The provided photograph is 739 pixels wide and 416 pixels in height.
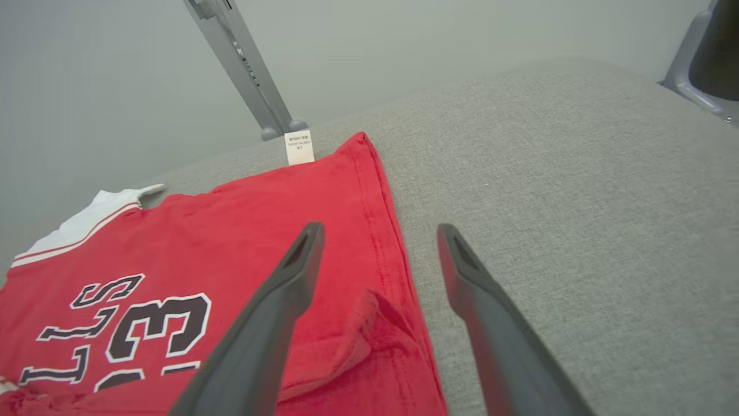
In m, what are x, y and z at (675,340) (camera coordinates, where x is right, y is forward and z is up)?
(0.156, 0.137, -0.069)

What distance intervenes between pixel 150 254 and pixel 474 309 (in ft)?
0.928

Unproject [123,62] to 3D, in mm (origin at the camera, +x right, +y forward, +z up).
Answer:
(-460, 513, 269)

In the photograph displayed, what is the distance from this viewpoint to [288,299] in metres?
0.076

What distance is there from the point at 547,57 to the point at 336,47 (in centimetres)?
45.9

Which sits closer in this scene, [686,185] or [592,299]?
[592,299]

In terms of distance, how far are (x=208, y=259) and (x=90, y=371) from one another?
10.8cm

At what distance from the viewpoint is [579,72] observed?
1.039ft

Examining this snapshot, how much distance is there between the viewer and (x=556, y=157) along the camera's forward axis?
0.230 meters

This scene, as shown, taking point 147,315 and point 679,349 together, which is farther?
point 147,315

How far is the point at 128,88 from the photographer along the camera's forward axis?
54.6 centimetres

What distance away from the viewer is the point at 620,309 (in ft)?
0.494

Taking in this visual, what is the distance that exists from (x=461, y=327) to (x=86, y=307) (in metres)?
0.300

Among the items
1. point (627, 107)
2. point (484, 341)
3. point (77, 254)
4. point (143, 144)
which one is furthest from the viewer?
point (143, 144)

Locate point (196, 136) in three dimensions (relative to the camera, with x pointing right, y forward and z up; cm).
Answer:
(-39.4, 64.1, 15.8)

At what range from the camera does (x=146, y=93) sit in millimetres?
559

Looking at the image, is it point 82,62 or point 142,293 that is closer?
point 142,293

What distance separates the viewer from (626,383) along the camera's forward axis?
0.131 metres

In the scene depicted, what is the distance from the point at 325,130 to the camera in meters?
0.347

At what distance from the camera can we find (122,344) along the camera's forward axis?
0.197 metres

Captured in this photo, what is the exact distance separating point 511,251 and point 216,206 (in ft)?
0.816

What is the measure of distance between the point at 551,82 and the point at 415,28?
1.081ft

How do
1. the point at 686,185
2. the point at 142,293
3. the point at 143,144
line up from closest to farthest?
the point at 686,185
the point at 142,293
the point at 143,144
